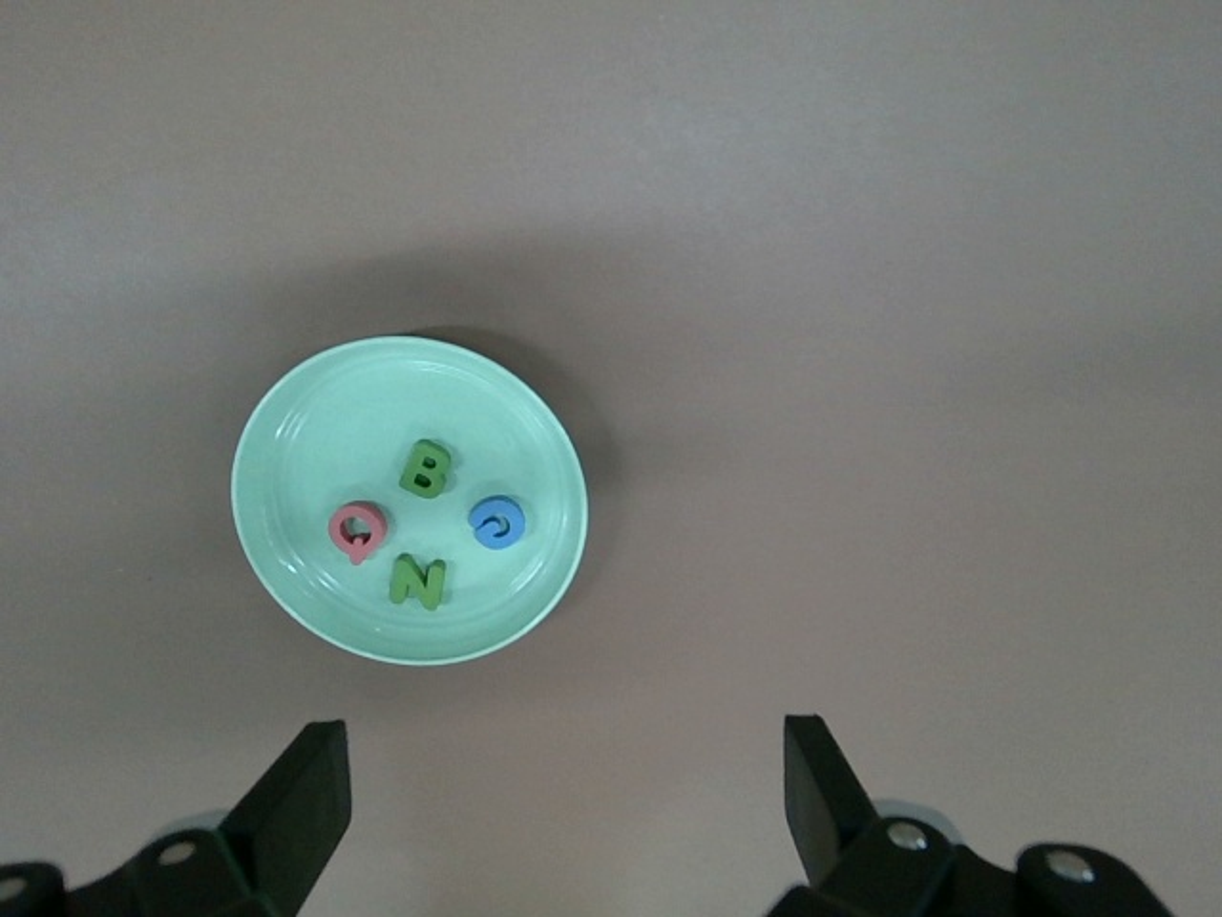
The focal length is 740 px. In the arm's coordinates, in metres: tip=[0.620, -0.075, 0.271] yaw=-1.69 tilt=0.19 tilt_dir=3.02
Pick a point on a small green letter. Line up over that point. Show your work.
Small green letter: pixel (426, 469)
Where the gripper would land: (591, 418)
Offset right in the picture ≈ -0.094 m
Offset up in the picture ≈ -0.024 m
Picture right, in the arm's axes = (cos(yaw), sin(yaw)) = (cos(-1.69), sin(-1.69)) = (-0.119, -0.993)
Picture up, in the arm's axes = (-sin(yaw), cos(yaw)) = (0.993, -0.119)
Move = offset right × picture right + offset up × picture up = -0.094 × (-0.119, -0.993) + (-0.024) × (0.993, -0.119) = (-0.013, 0.096) m
Goal = tip + move = (0.620, -0.075) + (-0.013, 0.096) = (0.607, 0.021) m
Length of the move = √((-0.013)² + 0.096²) = 0.097 m
Lined up before the move (within 0.02 m)? 0.097 ≥ 0.02, so no
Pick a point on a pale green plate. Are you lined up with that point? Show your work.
Pale green plate: pixel (329, 438)
Where the gripper would land: (591, 418)
Offset right in the picture ≈ -0.150 m
Offset up in the picture ≈ -0.008 m
Picture right, in the arm's axes = (cos(yaw), sin(yaw)) = (cos(-1.69), sin(-1.69)) = (-0.119, -0.993)
Picture up, in the arm's axes = (-sin(yaw), cos(yaw)) = (0.993, -0.119)
Move = offset right × picture right + offset up × picture up = -0.150 × (-0.119, -0.993) + (-0.008) × (0.993, -0.119) = (0.010, 0.150) m
Goal = tip + move = (0.620, -0.075) + (0.010, 0.150) = (0.630, 0.075) m
Length of the move = √(0.010² + 0.150²) = 0.150 m
Lined up (within 0.02 m)? 0.150 ≥ 0.02, so no
